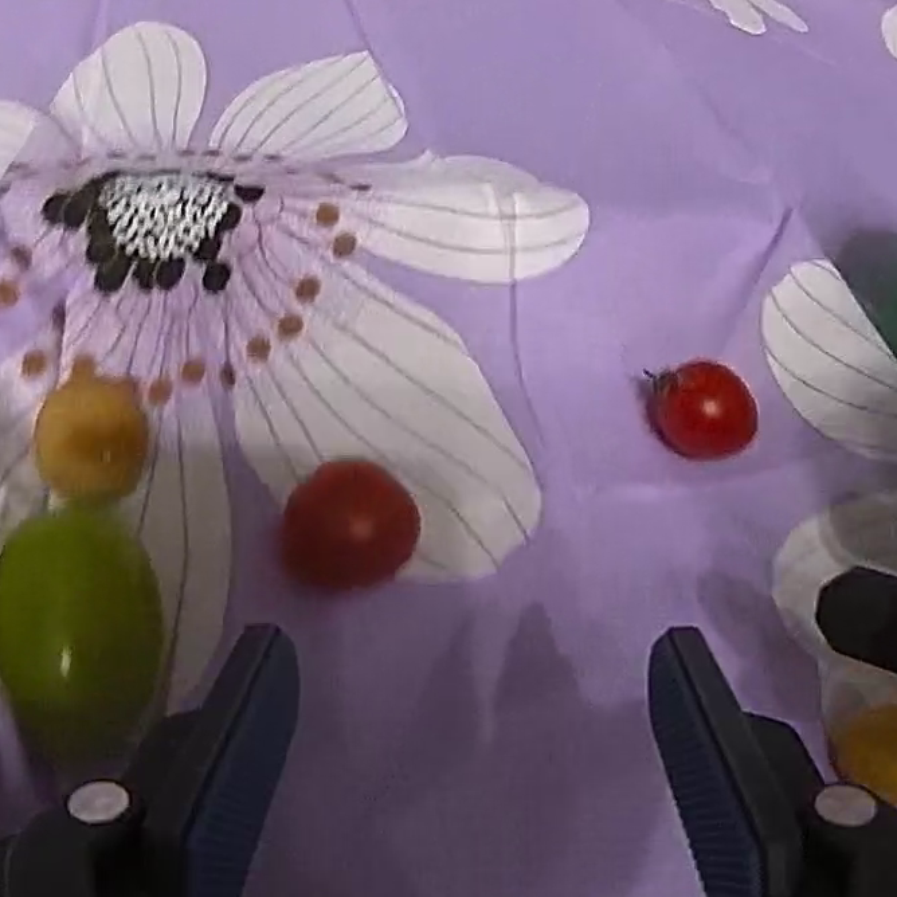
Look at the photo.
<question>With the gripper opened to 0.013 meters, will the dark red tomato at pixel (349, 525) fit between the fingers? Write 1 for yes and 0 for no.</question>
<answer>0</answer>
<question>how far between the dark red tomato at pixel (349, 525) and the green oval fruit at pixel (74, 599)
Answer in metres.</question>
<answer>Somewhere around 0.058 meters.</answer>
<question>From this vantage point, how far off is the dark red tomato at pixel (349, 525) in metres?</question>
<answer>Its depth is about 0.162 meters.</answer>
